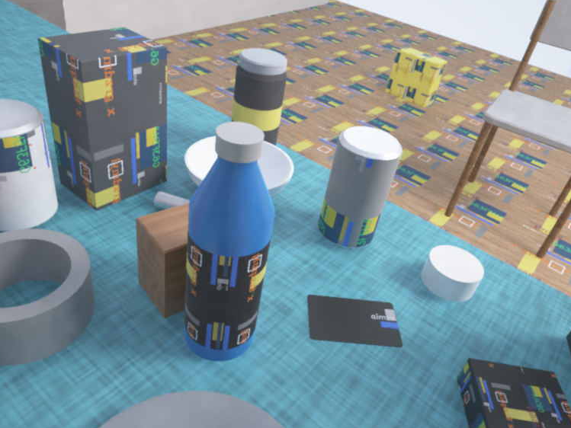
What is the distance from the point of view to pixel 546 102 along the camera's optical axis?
6.252 ft

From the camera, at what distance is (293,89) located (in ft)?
9.302

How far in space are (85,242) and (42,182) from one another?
0.231 feet

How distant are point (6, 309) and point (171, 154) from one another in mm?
331

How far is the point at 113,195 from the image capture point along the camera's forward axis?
516mm

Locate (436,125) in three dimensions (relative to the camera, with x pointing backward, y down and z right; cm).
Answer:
(-273.0, -52.1, 88.7)

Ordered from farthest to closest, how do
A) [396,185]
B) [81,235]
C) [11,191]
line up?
[396,185]
[81,235]
[11,191]

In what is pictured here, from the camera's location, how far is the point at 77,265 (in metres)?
0.377

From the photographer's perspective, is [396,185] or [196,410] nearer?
[196,410]

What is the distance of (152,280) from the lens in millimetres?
401

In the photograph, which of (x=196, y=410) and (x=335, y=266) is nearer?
(x=196, y=410)

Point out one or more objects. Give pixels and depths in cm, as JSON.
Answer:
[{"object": "box", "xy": [107, 112], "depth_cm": 45.9}, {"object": "bottle", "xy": [228, 247], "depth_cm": 30.8}, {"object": "jar", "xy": [260, 91], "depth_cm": 58.2}, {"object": "cap", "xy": [452, 273], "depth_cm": 47.0}]

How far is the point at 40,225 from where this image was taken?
0.477 meters

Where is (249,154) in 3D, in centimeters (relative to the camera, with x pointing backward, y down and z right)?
(-28.7, -3.6, -2.2)

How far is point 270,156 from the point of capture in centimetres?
61.0

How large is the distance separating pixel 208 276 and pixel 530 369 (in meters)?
0.275

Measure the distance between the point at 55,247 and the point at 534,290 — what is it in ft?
1.597

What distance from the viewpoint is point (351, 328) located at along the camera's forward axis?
1.404ft
